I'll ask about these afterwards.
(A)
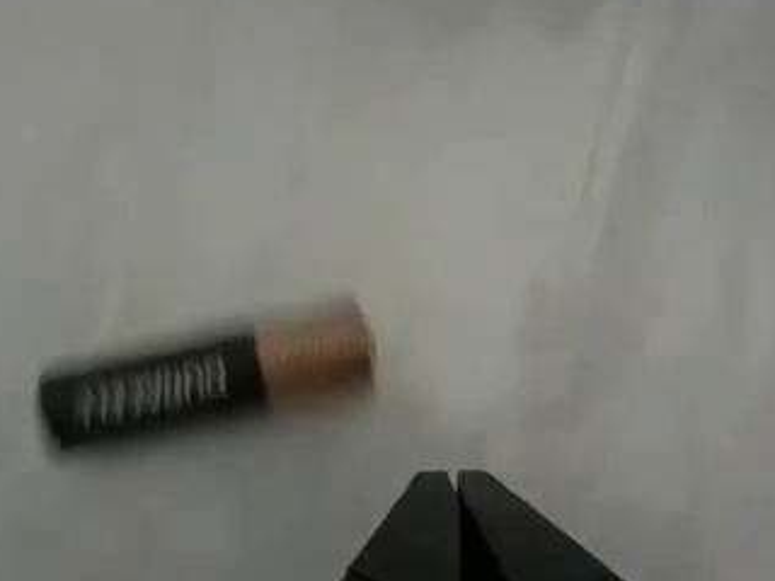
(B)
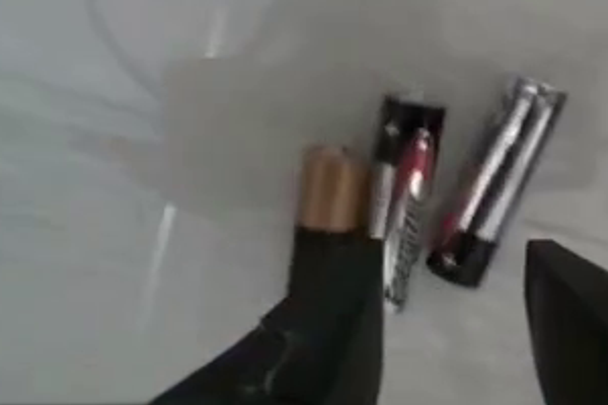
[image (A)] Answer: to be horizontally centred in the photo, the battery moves right.
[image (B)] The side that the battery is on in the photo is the right.
